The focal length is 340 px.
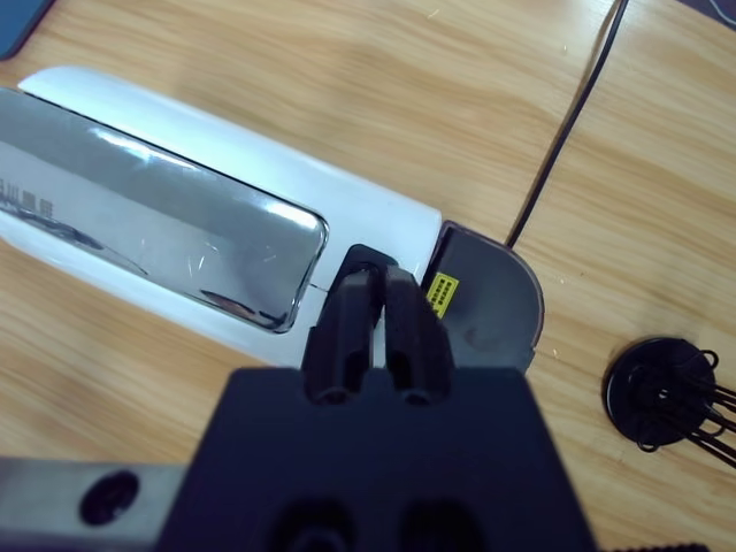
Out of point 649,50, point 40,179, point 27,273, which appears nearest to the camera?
point 40,179

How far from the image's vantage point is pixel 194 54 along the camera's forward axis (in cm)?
33.9

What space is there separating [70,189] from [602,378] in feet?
1.401

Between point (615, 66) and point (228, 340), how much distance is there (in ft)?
1.353

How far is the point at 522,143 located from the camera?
1.081 feet

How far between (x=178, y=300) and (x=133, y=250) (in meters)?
0.025

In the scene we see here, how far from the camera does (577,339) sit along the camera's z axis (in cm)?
34.2

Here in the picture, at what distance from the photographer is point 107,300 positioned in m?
0.365

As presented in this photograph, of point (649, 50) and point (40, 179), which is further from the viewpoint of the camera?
point (649, 50)

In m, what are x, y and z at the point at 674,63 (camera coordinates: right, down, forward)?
(0.285, -0.219, 0.315)

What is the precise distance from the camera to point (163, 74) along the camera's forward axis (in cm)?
34.2

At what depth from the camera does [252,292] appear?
131 millimetres

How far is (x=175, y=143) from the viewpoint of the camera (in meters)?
0.136

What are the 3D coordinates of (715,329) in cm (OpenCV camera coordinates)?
(33.9, 3.8, 33.4)

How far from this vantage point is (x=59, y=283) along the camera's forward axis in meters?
0.367

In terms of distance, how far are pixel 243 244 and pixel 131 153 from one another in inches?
2.26

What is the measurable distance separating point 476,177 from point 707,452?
0.374 metres

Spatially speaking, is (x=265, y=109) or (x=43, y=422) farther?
(x=43, y=422)

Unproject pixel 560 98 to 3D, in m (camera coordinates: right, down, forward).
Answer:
(0.175, -0.185, 0.324)

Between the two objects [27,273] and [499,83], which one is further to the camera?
[27,273]

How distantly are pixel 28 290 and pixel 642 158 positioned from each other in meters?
0.657

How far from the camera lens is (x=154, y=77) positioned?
1.125 ft

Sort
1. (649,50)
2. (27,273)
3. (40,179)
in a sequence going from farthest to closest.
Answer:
(27,273) → (649,50) → (40,179)
